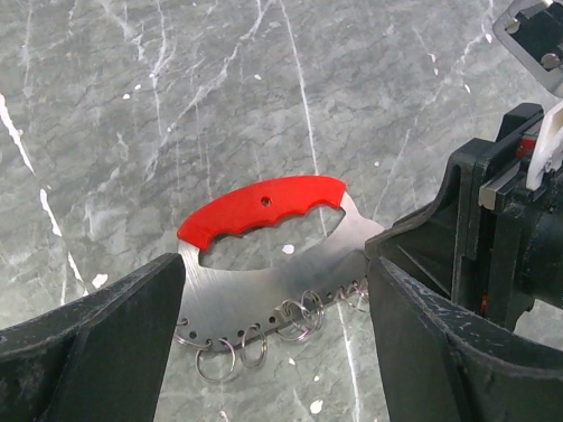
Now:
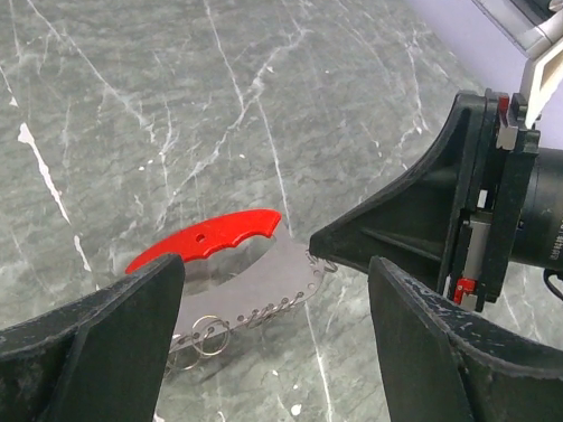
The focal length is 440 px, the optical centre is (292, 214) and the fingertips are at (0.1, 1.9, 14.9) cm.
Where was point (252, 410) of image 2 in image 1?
[262, 408]
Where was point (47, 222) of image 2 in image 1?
[4, 172]
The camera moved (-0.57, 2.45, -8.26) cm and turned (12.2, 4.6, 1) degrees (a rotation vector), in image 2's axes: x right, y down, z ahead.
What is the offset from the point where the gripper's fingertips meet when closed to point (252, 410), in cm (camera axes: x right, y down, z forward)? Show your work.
Match in image 1: (262, 408)
Lens distortion: small
With the camera's turn undone = (262, 408) rotated by (-12.2, -4.6, -1) degrees = (225, 537)
Shift in y = 537 - 410 = 127 px
Pixels from centre = 537 - 214 = 323 px
Depth = (focal length * move down - pixels from centre * move ahead) / shift = (440 * 2.45 - 323 * (-8.26)) / 127 = (1078 - (-2667.98)) / 127 = 3745.98 / 127 = 29.5 cm
Right of the camera = (x - centre x) * depth / focal length = (252 - 292) * 29.5 / 440 = -2.7 cm
Down from the camera = (y - centre y) * depth / focal length = (410 - 214) * 29.5 / 440 = 13.1 cm
Offset = (right, down, depth) - fingertips = (-2.7, 13.1, 29.5) - (0.1, 1.9, 14.9) = (-2.8, 11.2, 14.6) cm
Between the fingers? no
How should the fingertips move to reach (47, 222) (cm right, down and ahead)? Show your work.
Match in image 1: (4, 172)
Lens distortion: small
With the camera's turn undone = (4, 172) rotated by (-12.2, -4.6, -1) degrees = (-51, 272)
Shift in x = -51 - 47 = -98 px
Pixels from centre = -51 - 292 = -343 px
Depth = (focal length * move right - pixels from centre * move ahead) / shift = (440 * (-0.57) - (-343) * (-8.26)) / (-98) = (-250.8 - 2833.18) / (-98) = -3083.98 / (-98) = 31.5 cm
Right of the camera = (x - centre x) * depth / focal length = (47 - 292) * 31.5 / 440 = -17.5 cm
Down from the camera = (y - centre y) * depth / focal length = (222 - 214) * 31.5 / 440 = 0.6 cm
Offset = (right, down, depth) - fingertips = (-17.5, 0.6, 31.5) - (0.1, 1.9, 14.9) = (-17.6, -1.3, 16.6) cm
Between the fingers? no
